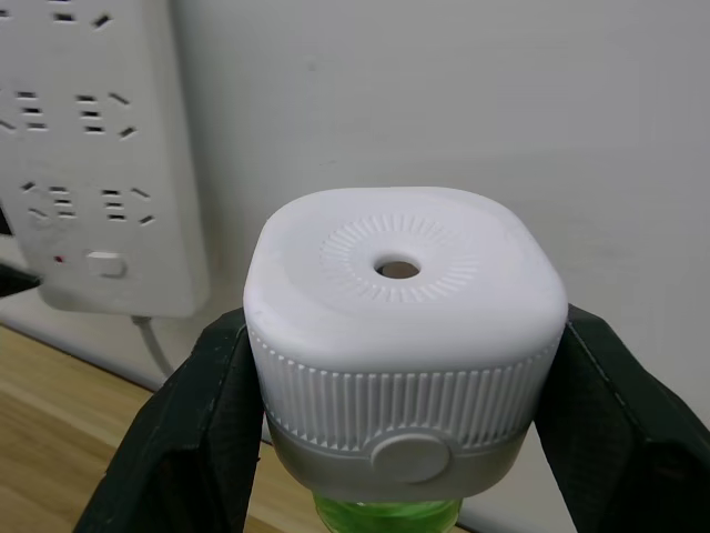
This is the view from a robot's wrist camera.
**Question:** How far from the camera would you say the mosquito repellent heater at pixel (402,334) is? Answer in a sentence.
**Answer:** In this image, the depth of the mosquito repellent heater at pixel (402,334) is roughly 0.064 metres.

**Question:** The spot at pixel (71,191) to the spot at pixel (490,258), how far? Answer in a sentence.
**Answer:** Going straight from the spot at pixel (71,191) to the spot at pixel (490,258) covers 0.180 metres.

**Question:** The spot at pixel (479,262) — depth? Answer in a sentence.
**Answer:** The camera sees the spot at pixel (479,262) at a depth of 0.079 metres.

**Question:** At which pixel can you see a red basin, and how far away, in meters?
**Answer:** I can't find the red basin in this picture.

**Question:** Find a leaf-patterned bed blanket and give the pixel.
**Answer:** I don't see the leaf-patterned bed blanket anywhere in the frame.

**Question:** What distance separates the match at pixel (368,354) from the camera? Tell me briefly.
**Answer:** No match in view, so I can't say.

